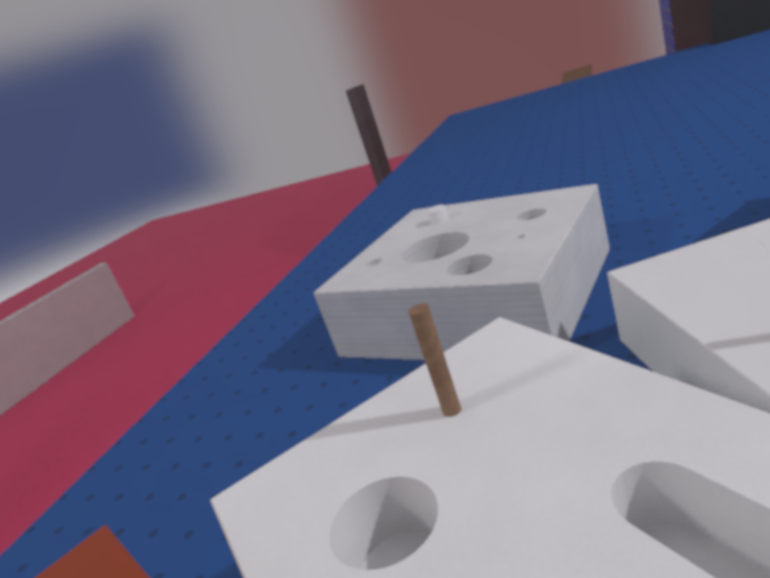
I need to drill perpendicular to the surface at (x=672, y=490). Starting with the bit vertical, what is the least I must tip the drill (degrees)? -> 90°
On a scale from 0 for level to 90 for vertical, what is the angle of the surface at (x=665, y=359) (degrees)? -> 90°
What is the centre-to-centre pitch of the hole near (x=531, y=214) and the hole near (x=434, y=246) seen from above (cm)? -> 6 cm
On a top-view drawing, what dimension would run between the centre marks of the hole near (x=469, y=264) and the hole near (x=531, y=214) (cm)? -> 7 cm
